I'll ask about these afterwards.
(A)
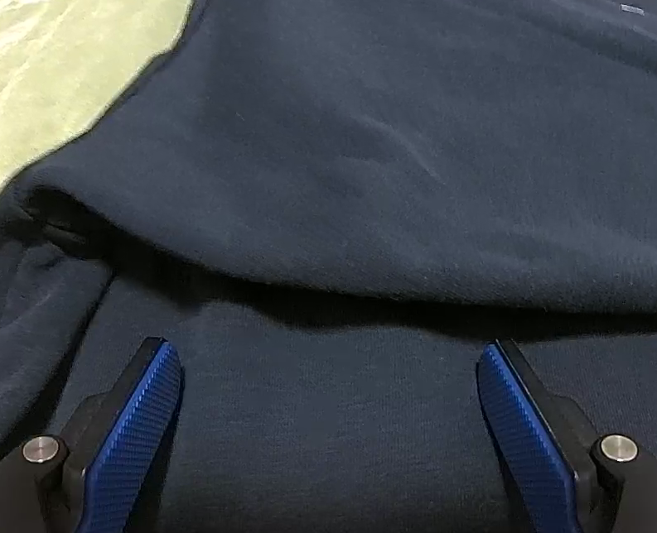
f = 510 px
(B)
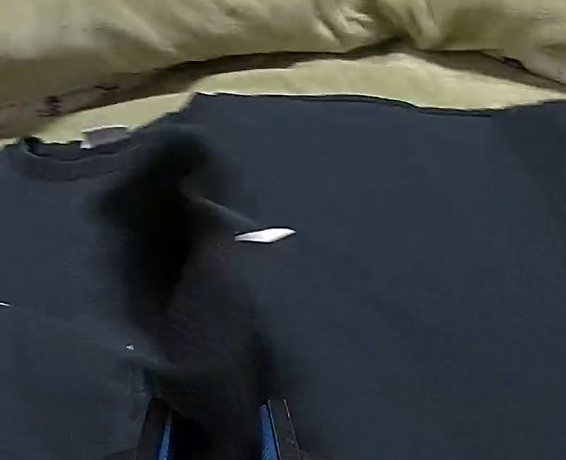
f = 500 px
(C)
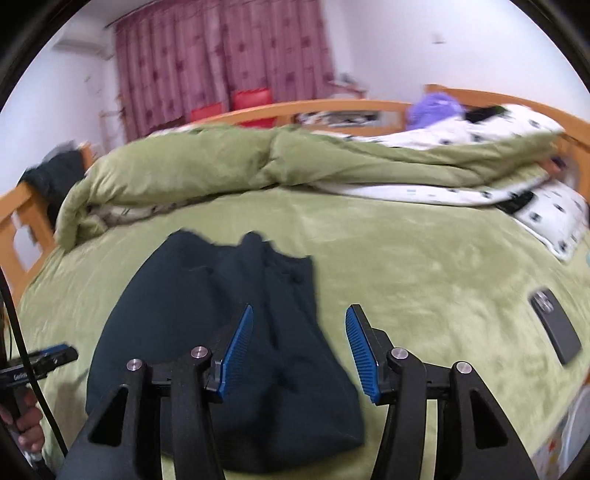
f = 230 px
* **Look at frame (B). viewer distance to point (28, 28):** 36.3 centimetres
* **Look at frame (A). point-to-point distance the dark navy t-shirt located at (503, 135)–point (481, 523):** 11.5 centimetres
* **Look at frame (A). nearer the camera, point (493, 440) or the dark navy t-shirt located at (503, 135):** point (493, 440)
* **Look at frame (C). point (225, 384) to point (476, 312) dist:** 30.7 centimetres
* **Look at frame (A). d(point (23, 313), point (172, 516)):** 6.6 centimetres
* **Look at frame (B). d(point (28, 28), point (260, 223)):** 28.2 centimetres
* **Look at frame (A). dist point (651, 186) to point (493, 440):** 9.9 centimetres
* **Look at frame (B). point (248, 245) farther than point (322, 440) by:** 8.7 centimetres
